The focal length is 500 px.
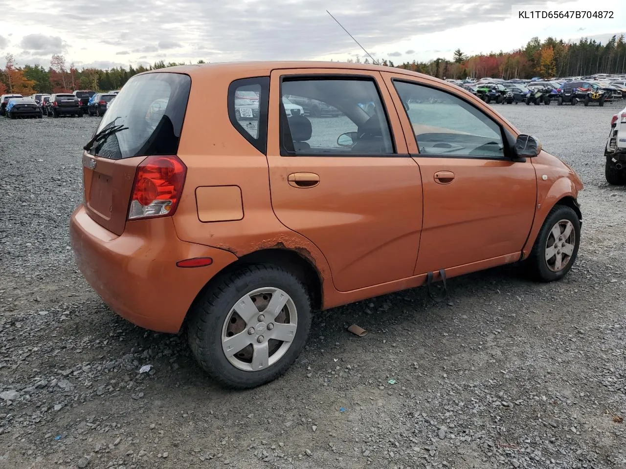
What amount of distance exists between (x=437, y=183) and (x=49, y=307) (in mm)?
3090

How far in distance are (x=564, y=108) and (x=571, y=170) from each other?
33.6 metres

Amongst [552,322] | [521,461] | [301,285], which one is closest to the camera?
[521,461]

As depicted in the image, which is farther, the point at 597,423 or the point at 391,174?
the point at 391,174

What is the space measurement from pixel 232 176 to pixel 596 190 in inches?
313

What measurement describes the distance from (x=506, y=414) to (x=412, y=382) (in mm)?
545

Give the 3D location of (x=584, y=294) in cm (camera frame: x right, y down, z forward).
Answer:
(231, 52, 427)

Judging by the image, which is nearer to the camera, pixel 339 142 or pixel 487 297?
pixel 339 142

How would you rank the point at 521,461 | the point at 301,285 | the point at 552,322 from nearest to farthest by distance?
1. the point at 521,461
2. the point at 301,285
3. the point at 552,322

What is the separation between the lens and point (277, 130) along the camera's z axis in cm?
281

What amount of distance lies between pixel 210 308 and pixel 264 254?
0.44 metres

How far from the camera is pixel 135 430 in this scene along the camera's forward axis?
2.56m

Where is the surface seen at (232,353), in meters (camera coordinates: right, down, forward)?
(-0.44, 0.66, 2.76)

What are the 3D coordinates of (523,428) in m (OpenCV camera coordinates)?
(1.09, 1.00, 2.59)

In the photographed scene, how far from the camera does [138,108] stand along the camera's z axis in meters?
2.88

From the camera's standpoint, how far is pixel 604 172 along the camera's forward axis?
405 inches

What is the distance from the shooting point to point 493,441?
8.20 feet

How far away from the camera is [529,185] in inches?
156

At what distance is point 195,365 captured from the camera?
124 inches

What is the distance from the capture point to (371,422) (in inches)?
104

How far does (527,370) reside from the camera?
10.2 feet

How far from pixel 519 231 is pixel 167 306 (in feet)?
9.31

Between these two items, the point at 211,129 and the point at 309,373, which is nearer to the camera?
the point at 211,129
